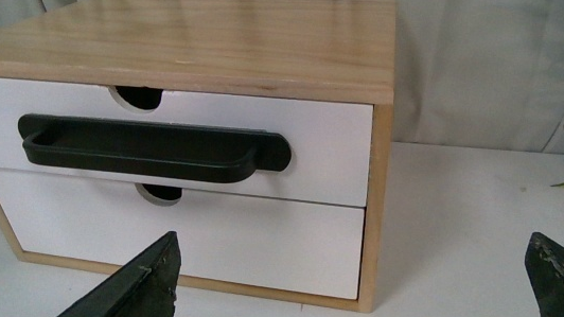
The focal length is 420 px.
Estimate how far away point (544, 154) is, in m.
0.582
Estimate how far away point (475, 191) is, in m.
0.512
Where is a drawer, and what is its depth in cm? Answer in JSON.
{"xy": [325, 147], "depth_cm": 27.8}
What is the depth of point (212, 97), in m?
0.275
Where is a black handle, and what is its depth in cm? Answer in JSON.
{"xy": [152, 147], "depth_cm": 28.8}
